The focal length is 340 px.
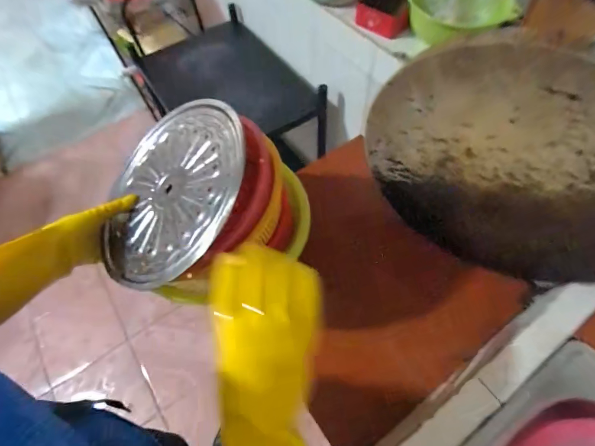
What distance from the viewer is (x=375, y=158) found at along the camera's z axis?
641mm

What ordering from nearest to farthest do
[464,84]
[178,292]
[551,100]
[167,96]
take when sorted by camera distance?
[551,100] → [464,84] → [178,292] → [167,96]

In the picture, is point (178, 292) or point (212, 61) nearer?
point (178, 292)

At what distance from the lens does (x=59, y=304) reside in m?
1.38

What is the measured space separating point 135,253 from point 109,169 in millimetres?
1702

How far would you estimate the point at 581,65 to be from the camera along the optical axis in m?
0.35

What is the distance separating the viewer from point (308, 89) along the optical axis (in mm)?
884

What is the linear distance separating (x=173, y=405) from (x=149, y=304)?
406 mm

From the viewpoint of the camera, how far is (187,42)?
3.273 ft

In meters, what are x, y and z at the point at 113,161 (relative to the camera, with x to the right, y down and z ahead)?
(-1.047, -0.348, 1.958)

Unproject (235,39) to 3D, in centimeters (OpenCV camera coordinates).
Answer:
(-17.3, -51.5, 96.8)

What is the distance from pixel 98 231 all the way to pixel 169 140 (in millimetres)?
179

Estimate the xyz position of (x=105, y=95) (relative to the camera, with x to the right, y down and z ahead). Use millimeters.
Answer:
(-1228, -814, 2208)

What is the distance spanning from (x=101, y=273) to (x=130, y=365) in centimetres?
40.9

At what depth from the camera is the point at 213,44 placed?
1001 mm

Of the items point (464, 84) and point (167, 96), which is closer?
point (464, 84)

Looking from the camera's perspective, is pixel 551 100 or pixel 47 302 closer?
pixel 551 100

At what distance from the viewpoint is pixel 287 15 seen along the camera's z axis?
1.04 m

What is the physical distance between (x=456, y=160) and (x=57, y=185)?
6.726 feet

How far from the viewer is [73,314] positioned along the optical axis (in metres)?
1.38

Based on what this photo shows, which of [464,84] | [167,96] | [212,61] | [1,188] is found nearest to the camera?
[464,84]

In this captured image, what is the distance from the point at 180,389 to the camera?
124.0cm

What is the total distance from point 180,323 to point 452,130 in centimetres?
123.6
